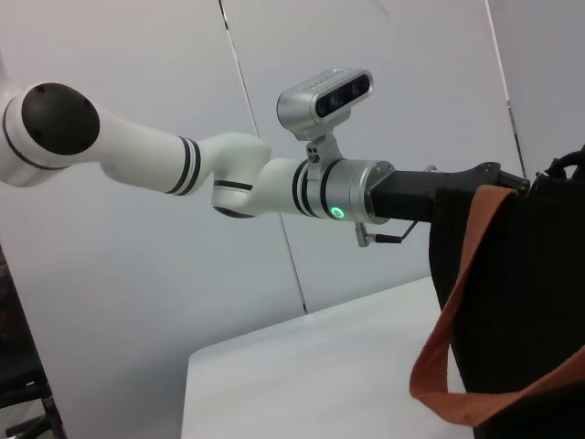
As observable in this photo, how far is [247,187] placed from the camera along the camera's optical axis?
1.906ft

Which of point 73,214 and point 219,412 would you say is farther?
point 73,214

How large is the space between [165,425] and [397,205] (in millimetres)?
593

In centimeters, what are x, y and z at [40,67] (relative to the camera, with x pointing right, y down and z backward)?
(-36.2, -21.5, -78.3)

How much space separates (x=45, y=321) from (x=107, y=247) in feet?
0.458

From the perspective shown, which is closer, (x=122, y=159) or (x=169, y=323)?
(x=122, y=159)

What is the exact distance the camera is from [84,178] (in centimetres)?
80.7

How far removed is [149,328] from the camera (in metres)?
0.842

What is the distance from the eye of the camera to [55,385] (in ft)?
2.719

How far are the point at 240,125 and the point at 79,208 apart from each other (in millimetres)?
265

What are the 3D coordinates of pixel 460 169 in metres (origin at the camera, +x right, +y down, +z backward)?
(0.260, -0.083, -0.896)

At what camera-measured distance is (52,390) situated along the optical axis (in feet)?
2.718

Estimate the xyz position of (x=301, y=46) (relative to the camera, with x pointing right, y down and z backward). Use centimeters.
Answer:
(0.4, -26.3, -83.5)

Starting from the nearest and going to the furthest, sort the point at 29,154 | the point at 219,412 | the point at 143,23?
the point at 29,154, the point at 219,412, the point at 143,23

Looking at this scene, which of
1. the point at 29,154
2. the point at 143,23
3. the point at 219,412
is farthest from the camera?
the point at 143,23

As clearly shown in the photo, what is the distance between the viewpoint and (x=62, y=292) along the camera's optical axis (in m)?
0.817

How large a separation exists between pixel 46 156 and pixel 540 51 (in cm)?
68.9

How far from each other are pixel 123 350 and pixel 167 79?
410 millimetres

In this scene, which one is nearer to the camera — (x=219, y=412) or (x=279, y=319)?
(x=219, y=412)

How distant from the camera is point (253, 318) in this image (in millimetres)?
866

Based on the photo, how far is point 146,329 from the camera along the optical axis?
2.761ft

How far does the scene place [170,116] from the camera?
817 mm

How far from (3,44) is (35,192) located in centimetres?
20.8
